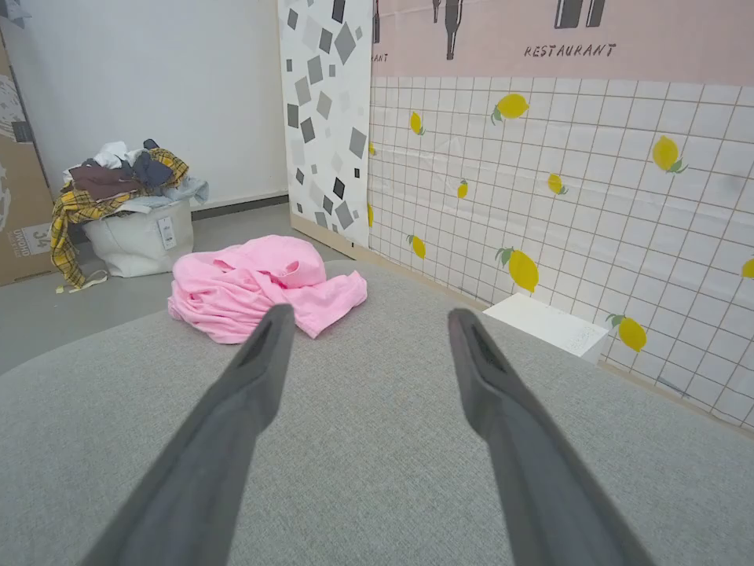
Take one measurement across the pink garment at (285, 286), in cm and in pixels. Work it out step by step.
Actual span: about 21.8 cm
Edges: (172, 295), (364, 281)
Span in pixels = sqrt((364 - 172)^2 + (295 - 281)^2) = 193 px
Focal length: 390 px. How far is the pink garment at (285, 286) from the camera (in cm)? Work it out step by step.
Distance = focal length * actual span / span in pixels = 390 * 21.8 / 193 = 44.1 cm
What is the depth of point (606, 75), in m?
0.684
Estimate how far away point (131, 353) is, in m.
0.401
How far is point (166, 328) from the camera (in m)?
0.442
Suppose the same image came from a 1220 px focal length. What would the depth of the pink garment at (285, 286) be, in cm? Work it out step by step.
Distance = focal length * actual span / span in pixels = 1220 * 21.8 / 193 = 137.8 cm
